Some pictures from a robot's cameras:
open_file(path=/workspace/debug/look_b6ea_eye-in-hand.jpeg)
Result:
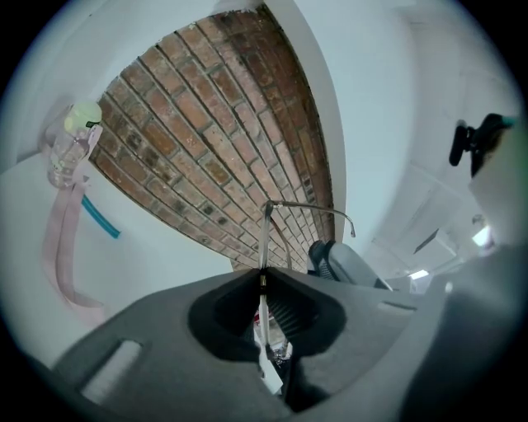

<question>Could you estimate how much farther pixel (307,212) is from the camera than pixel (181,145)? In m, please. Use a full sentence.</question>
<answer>The depth gap between pixel (181,145) and the farther pixel (307,212) is 0.472 meters.</answer>
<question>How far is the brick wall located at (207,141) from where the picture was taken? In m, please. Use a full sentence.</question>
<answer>The brick wall located at (207,141) is at a depth of 0.315 meters.</answer>
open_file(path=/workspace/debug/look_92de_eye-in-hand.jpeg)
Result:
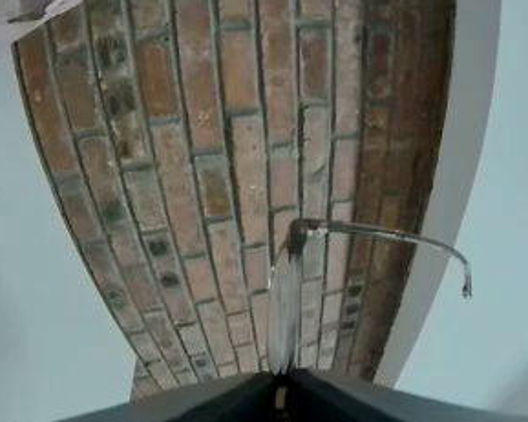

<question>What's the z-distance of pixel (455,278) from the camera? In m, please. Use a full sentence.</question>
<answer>The depth of pixel (455,278) is 0.463 meters.</answer>
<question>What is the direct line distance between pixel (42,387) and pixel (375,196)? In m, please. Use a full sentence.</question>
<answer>Pixel (375,196) lies at a distance from pixel (42,387) of about 0.655 meters.</answer>
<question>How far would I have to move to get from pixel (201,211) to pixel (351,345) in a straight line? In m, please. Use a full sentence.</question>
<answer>The 3D distance between pixel (201,211) and pixel (351,345) comes to 0.642 meters.</answer>
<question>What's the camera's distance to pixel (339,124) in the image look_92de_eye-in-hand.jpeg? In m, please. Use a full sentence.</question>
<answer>In camera coordinates, pixel (339,124) in the image look_92de_eye-in-hand.jpeg has a depth of 0.451 meters.</answer>
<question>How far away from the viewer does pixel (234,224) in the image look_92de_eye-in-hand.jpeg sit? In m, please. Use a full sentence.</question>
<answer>Measured from the camera, pixel (234,224) in the image look_92de_eye-in-hand.jpeg is 0.493 meters away.</answer>
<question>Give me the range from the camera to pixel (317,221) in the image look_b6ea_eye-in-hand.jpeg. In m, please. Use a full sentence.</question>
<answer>The picture puts pixel (317,221) in the image look_b6ea_eye-in-hand.jpeg at a depth of 0.884 meters.</answer>
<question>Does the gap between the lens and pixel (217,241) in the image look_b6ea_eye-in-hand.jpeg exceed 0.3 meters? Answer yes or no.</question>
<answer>Yes.</answer>
